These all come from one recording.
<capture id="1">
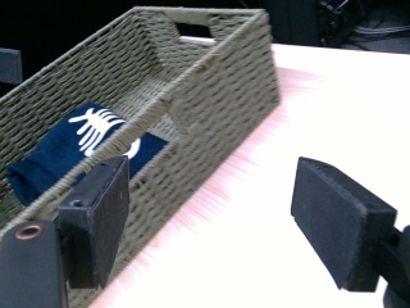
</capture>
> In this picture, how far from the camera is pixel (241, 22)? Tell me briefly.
Approximately 32.3 cm.
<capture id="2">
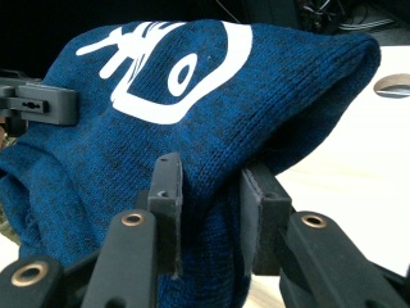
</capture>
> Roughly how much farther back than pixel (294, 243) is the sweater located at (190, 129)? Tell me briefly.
3.1 cm behind.
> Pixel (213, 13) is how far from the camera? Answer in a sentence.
It's about 141.0 cm away.
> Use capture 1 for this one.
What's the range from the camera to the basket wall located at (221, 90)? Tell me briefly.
Roughly 28.6 cm from the viewpoint.
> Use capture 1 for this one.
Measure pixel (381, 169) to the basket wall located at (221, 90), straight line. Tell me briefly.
About 16.7 cm.
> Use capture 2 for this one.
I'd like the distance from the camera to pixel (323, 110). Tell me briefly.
9.0 cm from the camera.
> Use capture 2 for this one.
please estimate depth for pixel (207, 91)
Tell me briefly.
Maybe 9.6 cm.
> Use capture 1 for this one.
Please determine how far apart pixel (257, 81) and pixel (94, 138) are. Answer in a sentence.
I get 21.1 cm.
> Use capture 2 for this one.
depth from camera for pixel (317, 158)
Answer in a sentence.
That's 33.4 cm.
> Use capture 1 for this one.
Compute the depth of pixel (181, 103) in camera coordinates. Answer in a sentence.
It's roughly 25.5 cm from the lens.
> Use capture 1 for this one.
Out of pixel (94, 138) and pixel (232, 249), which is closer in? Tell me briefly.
Looks like pixel (232, 249).
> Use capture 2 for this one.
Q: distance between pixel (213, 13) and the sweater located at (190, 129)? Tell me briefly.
Estimated: 149.1 cm.
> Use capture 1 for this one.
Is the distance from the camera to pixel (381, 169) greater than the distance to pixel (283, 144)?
no
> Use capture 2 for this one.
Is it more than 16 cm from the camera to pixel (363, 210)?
yes
